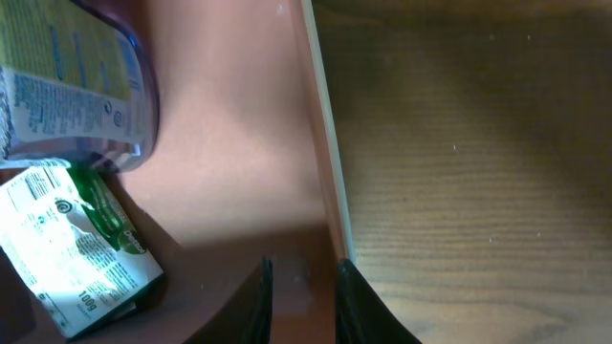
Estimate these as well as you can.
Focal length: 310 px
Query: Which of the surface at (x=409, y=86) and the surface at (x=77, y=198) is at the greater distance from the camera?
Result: surface at (x=409, y=86)
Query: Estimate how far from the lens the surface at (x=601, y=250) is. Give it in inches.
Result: 7.2
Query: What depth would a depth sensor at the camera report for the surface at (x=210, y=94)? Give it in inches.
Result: 7.0
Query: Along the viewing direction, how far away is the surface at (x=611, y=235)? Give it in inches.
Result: 7.2
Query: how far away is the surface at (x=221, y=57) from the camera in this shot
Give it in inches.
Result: 7.0
